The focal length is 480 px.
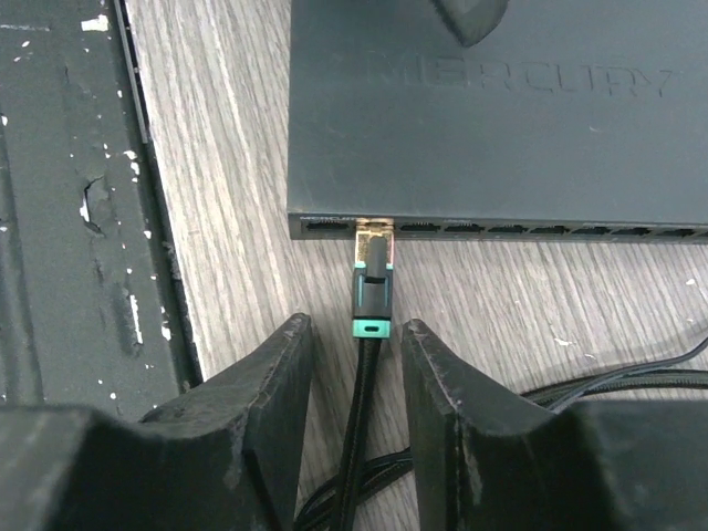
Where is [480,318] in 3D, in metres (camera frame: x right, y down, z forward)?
(0.043, 0.018, 0.159)

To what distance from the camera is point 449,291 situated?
0.526 feet

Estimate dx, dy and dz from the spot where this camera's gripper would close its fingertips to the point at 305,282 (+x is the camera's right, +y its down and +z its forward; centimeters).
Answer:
(-1.6, -1.4, 0.8)

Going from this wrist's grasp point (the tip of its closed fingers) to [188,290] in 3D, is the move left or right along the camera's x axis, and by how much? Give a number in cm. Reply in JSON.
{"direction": "left", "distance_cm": 5.3}

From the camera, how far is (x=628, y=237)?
6.59 inches

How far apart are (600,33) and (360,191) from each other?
103 millimetres

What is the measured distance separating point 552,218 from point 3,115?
0.594 feet

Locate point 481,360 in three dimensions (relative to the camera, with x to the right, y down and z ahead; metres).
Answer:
(0.042, 0.031, 0.156)

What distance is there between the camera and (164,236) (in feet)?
0.515

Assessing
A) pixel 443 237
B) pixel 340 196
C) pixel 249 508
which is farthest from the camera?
pixel 443 237

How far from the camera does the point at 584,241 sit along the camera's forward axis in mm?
169

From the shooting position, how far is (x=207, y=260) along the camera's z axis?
0.156 meters

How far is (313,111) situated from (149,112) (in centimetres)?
6.2

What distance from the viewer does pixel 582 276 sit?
0.166 metres

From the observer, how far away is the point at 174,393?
144mm

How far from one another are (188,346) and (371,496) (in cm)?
7.1

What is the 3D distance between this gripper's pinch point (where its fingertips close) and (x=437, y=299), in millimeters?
31

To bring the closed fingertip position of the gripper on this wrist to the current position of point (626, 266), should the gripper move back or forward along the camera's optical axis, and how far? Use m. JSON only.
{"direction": "forward", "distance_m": 0.019}

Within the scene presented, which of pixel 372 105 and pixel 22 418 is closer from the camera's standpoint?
pixel 22 418

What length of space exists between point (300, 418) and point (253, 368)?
0.074 ft

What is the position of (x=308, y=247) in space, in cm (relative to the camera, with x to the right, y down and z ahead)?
(-1.5, -0.6, 16.0)

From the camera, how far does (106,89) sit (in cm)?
16.7

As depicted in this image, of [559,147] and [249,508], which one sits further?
[559,147]

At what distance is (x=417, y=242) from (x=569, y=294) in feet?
0.183

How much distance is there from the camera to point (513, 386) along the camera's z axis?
0.507ft

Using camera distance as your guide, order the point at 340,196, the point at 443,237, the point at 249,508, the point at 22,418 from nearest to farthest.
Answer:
the point at 22,418 < the point at 249,508 < the point at 340,196 < the point at 443,237
